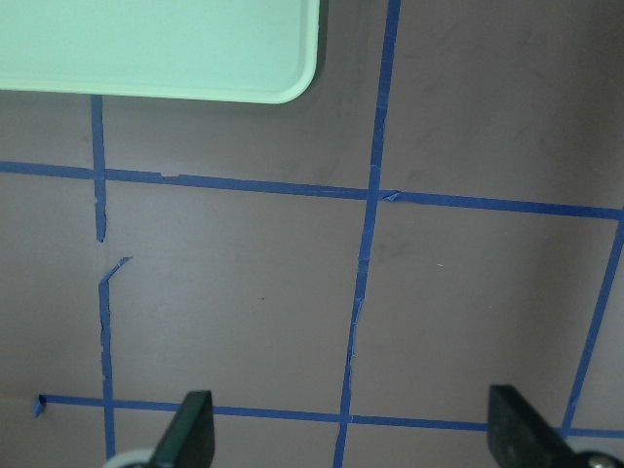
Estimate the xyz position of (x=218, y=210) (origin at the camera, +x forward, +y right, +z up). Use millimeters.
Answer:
(409, -85, 23)

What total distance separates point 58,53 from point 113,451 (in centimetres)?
39.7

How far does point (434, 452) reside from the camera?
488 mm

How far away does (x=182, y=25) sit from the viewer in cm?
36.5

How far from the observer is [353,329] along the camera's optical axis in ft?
1.46

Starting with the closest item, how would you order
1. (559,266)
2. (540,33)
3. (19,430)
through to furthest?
(540,33)
(559,266)
(19,430)

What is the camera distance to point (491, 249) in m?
0.42

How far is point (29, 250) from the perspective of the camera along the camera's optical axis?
16.43 inches

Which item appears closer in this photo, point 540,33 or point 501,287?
point 540,33

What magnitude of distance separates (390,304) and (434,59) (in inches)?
8.80

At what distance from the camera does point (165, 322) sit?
44.0cm

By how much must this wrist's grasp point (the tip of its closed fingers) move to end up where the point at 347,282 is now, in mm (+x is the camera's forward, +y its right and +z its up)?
(271, 20, 13)

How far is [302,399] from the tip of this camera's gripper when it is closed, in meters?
0.33

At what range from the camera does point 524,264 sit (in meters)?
0.43

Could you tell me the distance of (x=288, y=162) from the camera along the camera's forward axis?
39.8 centimetres

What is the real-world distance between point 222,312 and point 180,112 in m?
0.19

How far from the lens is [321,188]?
15.97 inches

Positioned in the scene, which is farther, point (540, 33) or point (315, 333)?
point (315, 333)

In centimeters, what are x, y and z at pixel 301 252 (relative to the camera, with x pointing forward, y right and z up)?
(42.2, -1.1, -1.5)

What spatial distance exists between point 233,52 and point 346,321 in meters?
0.26

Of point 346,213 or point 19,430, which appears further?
point 19,430

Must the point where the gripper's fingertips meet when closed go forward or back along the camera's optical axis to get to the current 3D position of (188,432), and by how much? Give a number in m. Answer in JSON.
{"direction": "back", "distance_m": 0.041}

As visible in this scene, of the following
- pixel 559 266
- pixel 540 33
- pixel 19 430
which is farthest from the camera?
pixel 19 430

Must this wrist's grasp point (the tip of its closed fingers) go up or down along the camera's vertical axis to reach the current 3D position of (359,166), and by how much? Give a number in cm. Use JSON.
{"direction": "up", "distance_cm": 11.9}

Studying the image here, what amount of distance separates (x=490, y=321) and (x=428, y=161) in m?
0.17

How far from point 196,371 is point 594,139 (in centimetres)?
43.1

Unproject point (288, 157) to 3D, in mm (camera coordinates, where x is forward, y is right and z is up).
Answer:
(397, -22, 69)
